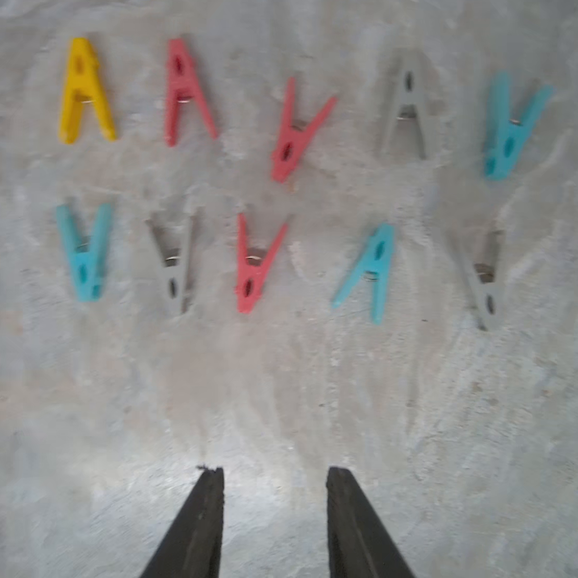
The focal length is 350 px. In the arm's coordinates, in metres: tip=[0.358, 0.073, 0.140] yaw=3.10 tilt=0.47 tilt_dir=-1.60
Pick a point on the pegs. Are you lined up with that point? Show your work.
Pegs: pixel (250, 266)
Where the gripper would land: (278, 370)
Error right in the picture: about -0.017 m
Error up in the picture: about 0.060 m
Picture right, in the arm's axes = (cos(yaw), sin(yaw)) = (cos(3.10), sin(3.10)) = (-0.999, 0.042)
Picture up, in the arm's axes = (-sin(yaw), cos(yaw)) = (-0.042, -0.999)
Move = error right * picture right + error up * picture up = -0.017 * (-0.999, 0.042) + 0.060 * (-0.042, -0.999) = (0.014, -0.061) m
Goal = tip + move = (0.358, 0.073) + (0.014, -0.061) = (0.372, 0.012) m
Distance to move = sqrt(0.014^2 + (-0.061)^2) = 0.063 m
Lined up (within 0.02 m)? 0.063 >= 0.02, so no
